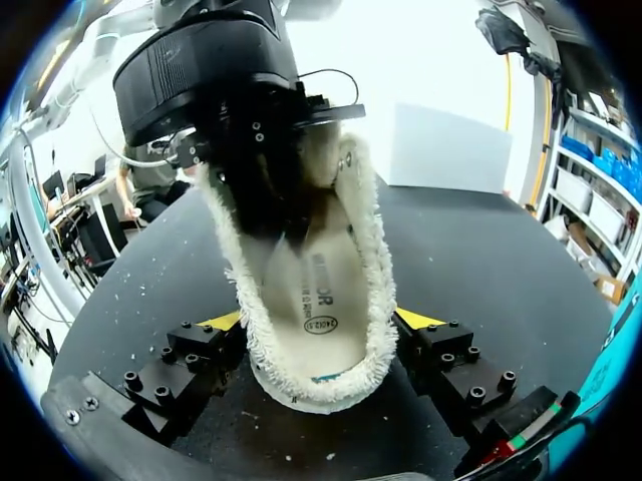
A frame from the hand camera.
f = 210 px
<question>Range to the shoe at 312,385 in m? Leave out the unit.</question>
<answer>0.074</answer>
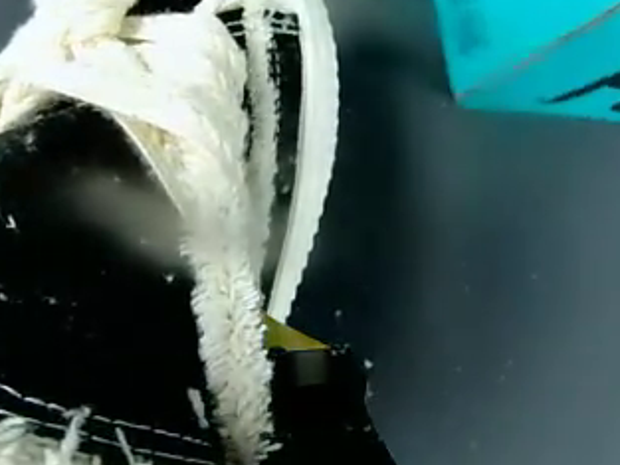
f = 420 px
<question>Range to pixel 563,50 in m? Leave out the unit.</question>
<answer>0.136</answer>
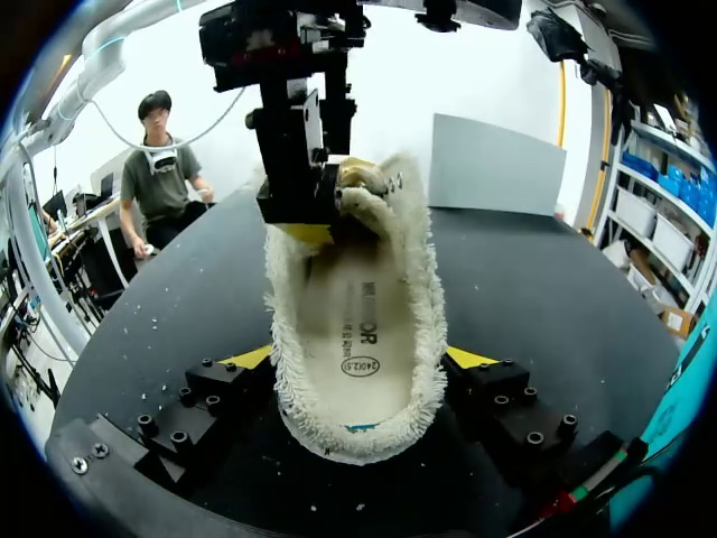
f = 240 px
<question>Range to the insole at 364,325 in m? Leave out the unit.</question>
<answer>0.116</answer>
